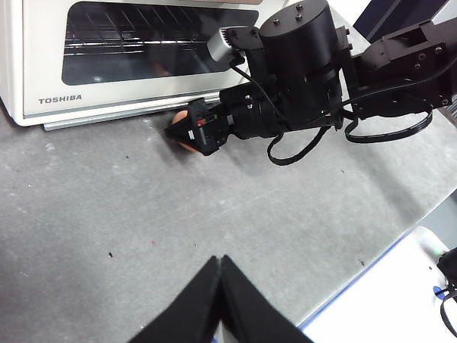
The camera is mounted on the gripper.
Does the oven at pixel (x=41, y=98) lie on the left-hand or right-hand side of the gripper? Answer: left
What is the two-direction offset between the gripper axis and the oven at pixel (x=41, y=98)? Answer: left by 0.168 meters, up by 0.032 meters
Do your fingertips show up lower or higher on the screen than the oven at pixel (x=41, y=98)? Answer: lower
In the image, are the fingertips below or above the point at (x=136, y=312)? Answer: above
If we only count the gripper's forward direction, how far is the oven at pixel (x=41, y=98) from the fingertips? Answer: 0.224 meters
